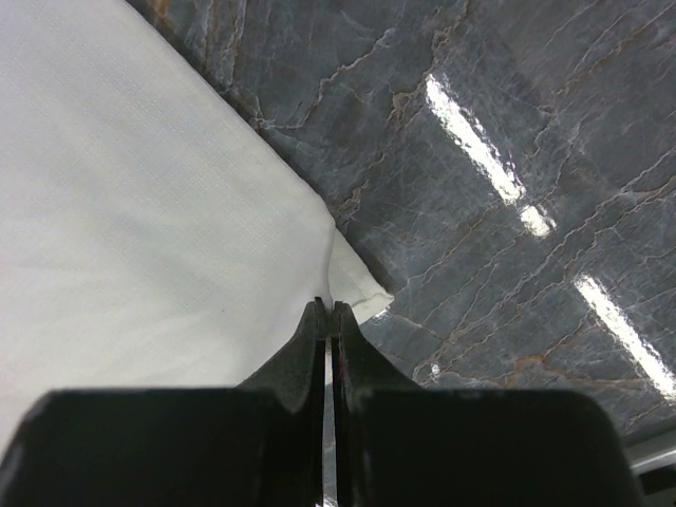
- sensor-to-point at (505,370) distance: 20.1 centimeters
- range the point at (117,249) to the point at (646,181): 22.3 centimeters
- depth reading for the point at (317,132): 15.7 centimeters
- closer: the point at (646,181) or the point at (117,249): the point at (646,181)
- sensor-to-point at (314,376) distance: 8.7 centimeters
